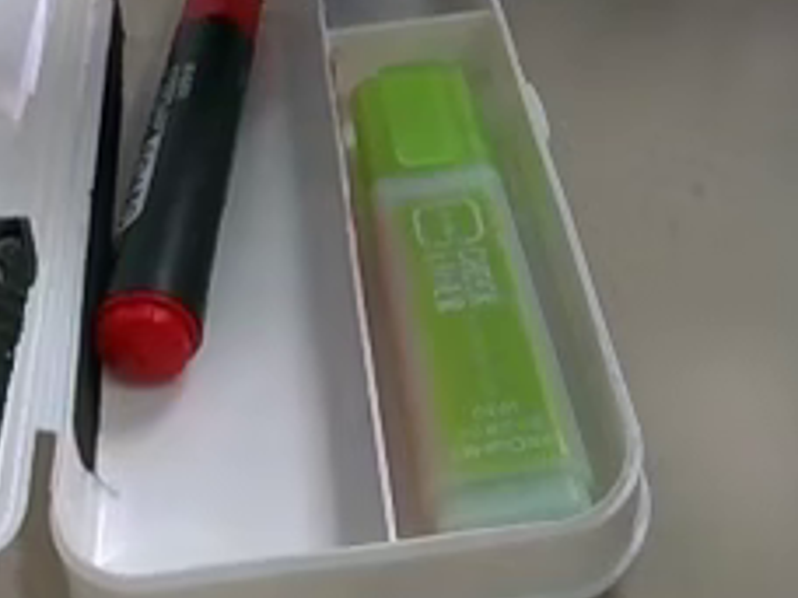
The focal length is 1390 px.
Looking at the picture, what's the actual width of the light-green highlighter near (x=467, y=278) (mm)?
~28 millimeters.
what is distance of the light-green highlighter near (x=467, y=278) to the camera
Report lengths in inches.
~9.1 inches.
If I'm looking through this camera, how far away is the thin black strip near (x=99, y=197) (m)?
~0.263 meters.
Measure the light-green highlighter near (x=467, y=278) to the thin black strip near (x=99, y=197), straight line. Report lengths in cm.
~7.7 centimeters.
